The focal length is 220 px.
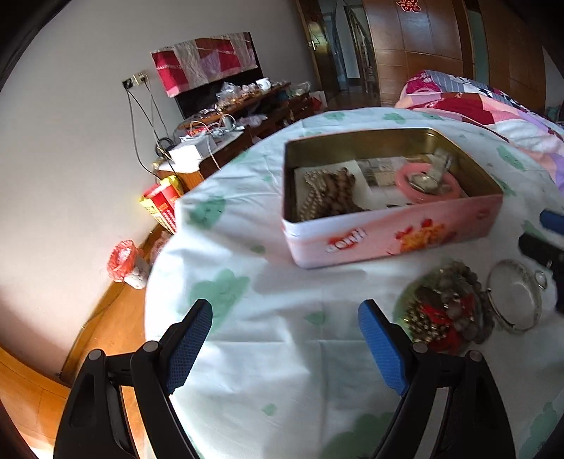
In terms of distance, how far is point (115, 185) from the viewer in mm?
973

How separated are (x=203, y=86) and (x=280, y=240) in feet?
4.913

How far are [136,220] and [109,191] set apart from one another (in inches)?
10.95

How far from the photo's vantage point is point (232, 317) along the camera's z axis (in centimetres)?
14.1

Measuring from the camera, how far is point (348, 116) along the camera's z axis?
1.199 ft

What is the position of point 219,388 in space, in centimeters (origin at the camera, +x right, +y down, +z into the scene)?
(-4.0, 8.9, 10.7)

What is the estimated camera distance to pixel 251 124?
1232mm

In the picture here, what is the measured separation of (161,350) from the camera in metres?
0.067

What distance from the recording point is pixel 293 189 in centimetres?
22.4

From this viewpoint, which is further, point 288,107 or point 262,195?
point 288,107

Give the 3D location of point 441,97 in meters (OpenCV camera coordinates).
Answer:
(0.634, -0.585, 0.548)

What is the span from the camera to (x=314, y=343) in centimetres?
12.1

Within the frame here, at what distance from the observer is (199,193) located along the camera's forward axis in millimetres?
278

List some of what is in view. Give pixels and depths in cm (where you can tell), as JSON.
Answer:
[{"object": "open pink rectangular tin", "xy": [388, 233], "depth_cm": 14.0}, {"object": "pink bangle", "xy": [428, 184]}]

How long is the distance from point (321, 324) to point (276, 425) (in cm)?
7.0

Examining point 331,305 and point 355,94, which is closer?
point 331,305

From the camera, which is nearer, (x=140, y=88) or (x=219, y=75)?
(x=140, y=88)

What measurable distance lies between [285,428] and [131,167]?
56.81 inches
